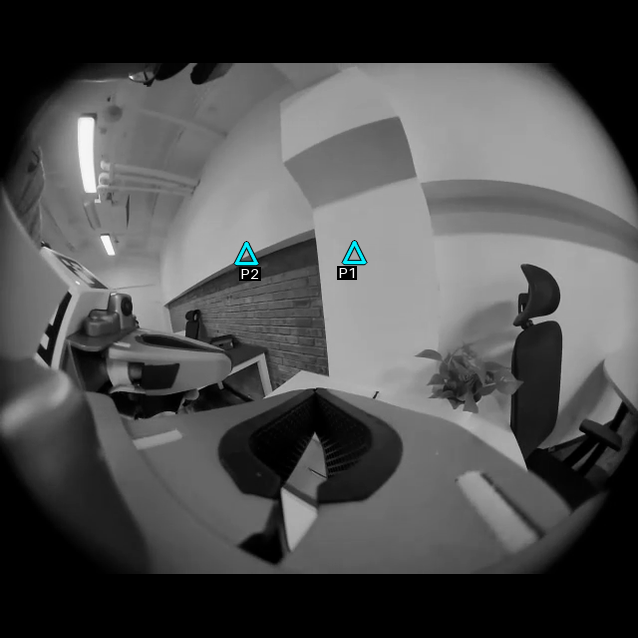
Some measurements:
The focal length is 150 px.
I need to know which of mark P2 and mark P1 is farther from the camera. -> mark P2
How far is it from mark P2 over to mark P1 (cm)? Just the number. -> 71.9
